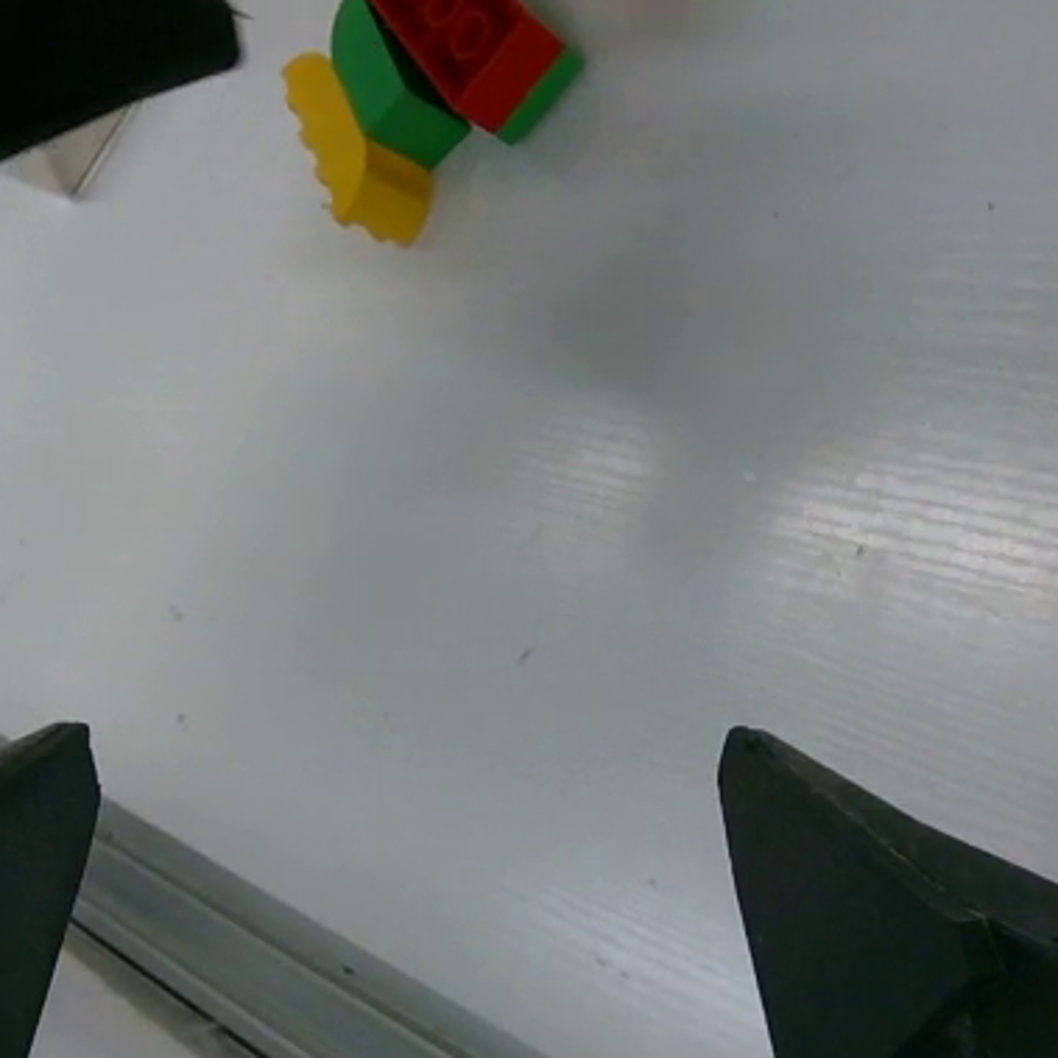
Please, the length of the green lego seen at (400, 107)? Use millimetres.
51 mm
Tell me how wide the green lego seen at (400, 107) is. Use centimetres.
2.2 cm
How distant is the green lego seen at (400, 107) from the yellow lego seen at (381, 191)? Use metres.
0.025 m
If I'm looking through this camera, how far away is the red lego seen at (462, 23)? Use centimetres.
30.7 cm
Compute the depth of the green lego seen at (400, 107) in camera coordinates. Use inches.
12.8 in
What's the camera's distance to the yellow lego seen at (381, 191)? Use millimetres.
336 mm
